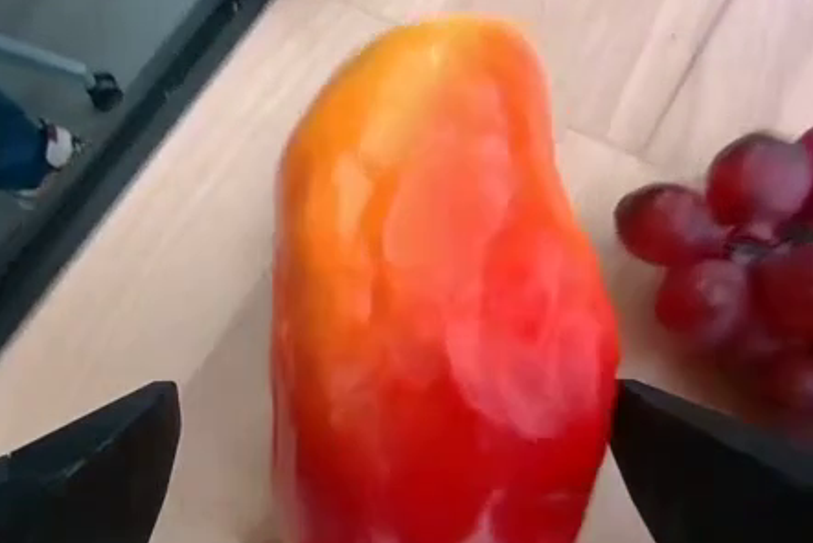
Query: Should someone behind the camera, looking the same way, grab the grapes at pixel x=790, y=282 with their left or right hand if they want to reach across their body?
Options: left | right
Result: left
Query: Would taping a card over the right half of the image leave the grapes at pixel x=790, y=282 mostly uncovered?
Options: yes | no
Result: no
